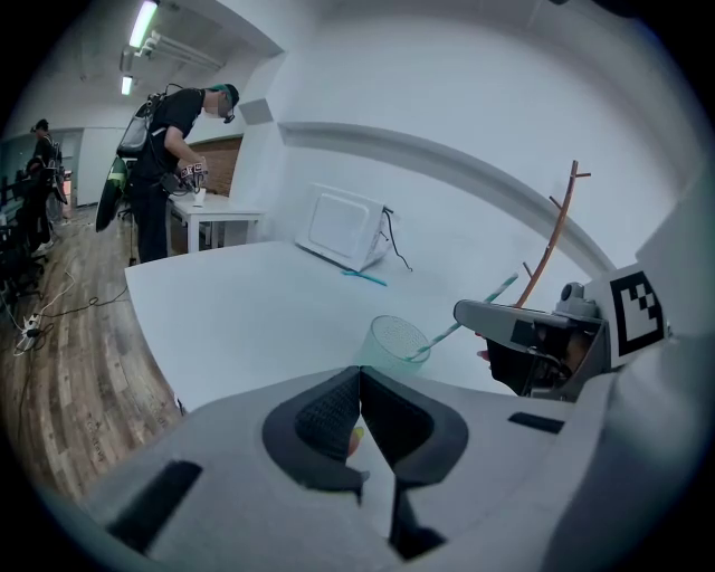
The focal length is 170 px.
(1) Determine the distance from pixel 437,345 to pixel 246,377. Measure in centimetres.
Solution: Estimated: 38.3 centimetres.
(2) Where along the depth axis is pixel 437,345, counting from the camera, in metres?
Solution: Roughly 0.368 metres.
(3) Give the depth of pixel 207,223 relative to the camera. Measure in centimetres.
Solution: About 178.5 centimetres from the camera.
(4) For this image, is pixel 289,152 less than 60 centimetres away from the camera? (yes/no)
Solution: no
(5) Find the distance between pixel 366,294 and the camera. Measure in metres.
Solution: Estimated at 0.484 metres.
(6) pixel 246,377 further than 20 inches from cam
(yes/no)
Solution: no
